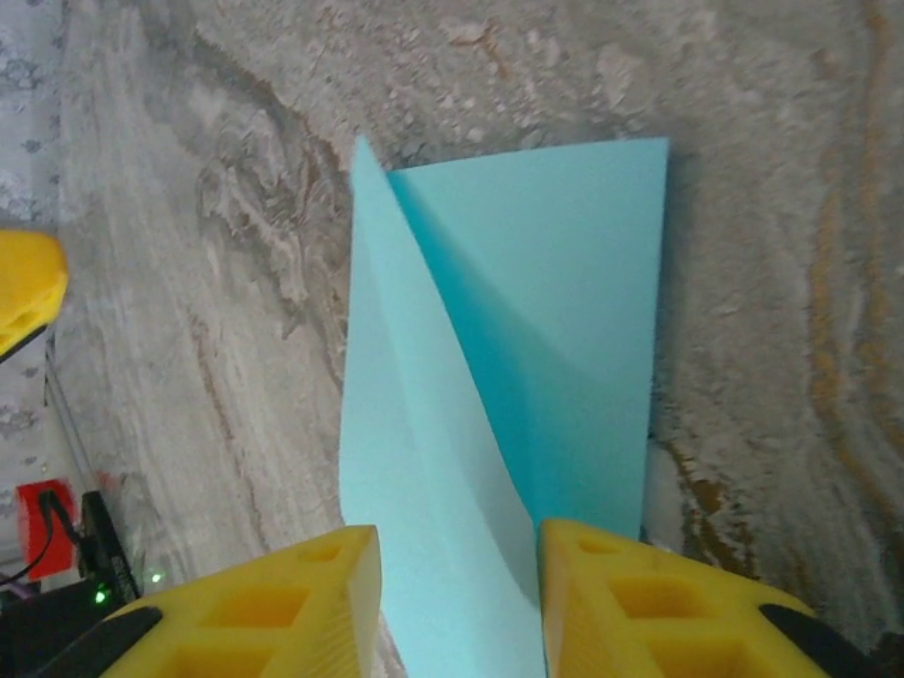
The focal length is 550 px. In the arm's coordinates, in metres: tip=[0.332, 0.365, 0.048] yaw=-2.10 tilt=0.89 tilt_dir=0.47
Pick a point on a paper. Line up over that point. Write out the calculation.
Paper: pixel (506, 269)
Where the gripper would land: (551, 512)
Gap right in the picture ≈ -0.008 m
Gap up in the picture ≈ 0.050 m
Picture right, in the arm's axes = (cos(yaw), sin(yaw)) = (cos(-2.10), sin(-2.10)) = (-0.505, -0.863)
Picture up, in the arm's axes = (-sin(yaw), cos(yaw)) = (0.863, -0.505)
Move = gap right × picture right + gap up × picture up = -0.008 × (-0.505, -0.863) + 0.050 × (0.863, -0.505) = (0.047, -0.018) m
Target = tip + move = (0.332, 0.365) + (0.047, -0.018) = (0.379, 0.347) m
Distance to move = √(0.047² + (-0.018)²) = 0.050 m
Lined up to begin with (within 0.02 m)? 0.050 ≥ 0.02, so no
